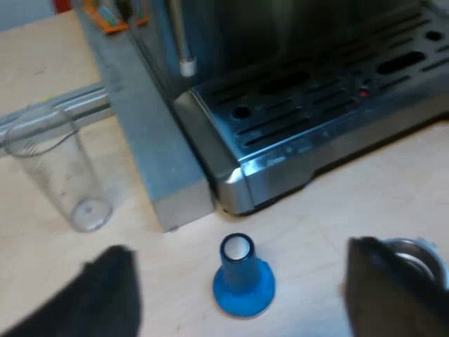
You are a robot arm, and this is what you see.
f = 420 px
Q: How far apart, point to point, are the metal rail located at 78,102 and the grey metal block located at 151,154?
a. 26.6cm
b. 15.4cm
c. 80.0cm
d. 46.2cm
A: b
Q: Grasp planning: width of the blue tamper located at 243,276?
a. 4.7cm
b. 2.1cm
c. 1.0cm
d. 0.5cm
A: a
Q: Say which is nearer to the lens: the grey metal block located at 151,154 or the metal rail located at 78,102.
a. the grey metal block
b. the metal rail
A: a
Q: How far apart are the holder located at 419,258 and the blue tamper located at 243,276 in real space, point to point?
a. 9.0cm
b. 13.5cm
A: b
